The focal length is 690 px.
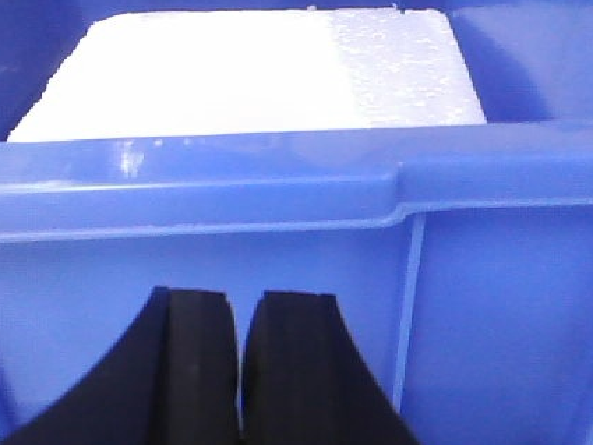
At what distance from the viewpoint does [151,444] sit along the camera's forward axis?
77 mm

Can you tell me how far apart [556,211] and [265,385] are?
0.428 ft

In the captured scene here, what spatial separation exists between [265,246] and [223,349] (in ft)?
0.298

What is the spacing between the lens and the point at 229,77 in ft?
1.368

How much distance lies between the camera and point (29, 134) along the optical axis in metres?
0.393

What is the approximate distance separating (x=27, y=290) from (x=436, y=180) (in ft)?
0.390

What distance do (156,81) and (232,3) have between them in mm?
191

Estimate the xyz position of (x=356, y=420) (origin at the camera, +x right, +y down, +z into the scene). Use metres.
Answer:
(0.007, 0.024, 0.086)

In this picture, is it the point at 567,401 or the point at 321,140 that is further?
the point at 567,401

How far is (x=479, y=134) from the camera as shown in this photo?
176 millimetres

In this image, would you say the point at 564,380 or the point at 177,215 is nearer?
the point at 177,215

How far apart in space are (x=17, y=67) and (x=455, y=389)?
349 mm

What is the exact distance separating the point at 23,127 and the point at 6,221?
0.260 m

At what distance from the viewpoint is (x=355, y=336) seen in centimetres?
23.6

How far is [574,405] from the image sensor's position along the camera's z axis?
0.254 m

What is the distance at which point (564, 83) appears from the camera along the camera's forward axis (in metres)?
0.298

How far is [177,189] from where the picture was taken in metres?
0.163

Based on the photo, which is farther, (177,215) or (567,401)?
(567,401)

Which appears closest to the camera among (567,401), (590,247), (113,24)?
(590,247)

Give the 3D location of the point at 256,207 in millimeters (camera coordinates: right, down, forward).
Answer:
(-10, -4, 164)

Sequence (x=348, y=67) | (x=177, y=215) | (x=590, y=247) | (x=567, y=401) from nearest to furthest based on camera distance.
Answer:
(x=177, y=215)
(x=590, y=247)
(x=567, y=401)
(x=348, y=67)

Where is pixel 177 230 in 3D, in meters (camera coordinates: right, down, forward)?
(-0.028, 0.002, 0.161)

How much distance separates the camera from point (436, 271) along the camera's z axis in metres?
0.208
